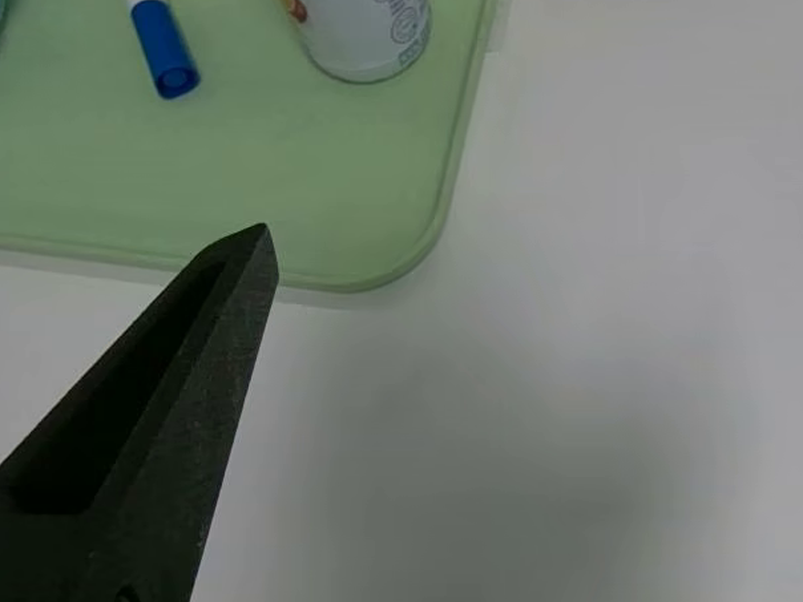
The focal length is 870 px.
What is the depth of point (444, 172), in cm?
30.8
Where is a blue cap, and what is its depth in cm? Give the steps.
Position in the image: (174, 72)
Opposite edges: (143, 2), (183, 95)
Apparent span = sqrt((183 - 143)**2 + (95 - 2)**2) = 101 px
Real span ~ 4.0 cm
Depth = focal length * real span / apparent span = 870 * 4.0 / 101 = 34.5 cm
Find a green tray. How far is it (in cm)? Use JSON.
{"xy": [44, 161], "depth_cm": 32.7}
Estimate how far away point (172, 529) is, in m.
0.08
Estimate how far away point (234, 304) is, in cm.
10.4
